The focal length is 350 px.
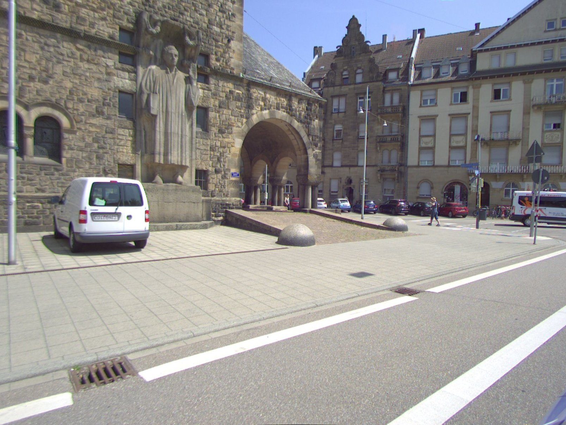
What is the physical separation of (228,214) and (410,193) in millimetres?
32742

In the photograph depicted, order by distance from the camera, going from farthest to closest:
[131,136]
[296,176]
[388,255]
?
[296,176] > [131,136] > [388,255]

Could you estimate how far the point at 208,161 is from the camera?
15.9 m

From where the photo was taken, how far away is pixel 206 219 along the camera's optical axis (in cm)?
1589

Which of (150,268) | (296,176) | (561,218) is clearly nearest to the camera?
(150,268)

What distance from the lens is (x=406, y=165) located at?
43199mm

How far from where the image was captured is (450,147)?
40937 mm

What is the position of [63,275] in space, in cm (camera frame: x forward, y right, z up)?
(666, -400, -110)

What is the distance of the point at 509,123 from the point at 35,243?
145ft

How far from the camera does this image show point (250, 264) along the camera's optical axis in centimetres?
799

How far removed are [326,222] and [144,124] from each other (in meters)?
9.09

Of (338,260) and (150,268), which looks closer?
(150,268)

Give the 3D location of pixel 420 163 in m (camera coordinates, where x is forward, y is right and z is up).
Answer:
(42.56, 17.00, 5.84)

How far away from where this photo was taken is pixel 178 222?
46.7 ft

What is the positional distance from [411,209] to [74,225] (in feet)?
114

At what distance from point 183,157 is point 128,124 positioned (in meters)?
2.30

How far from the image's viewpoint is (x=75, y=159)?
42.0ft

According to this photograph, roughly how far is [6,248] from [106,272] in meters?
4.00

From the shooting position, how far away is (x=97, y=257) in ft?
27.5

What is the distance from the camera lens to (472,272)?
26.1 feet

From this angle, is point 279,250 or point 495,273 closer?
point 495,273

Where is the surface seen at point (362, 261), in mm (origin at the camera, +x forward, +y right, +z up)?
(8792, 2013, -1183)

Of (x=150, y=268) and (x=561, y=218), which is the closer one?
(x=150, y=268)
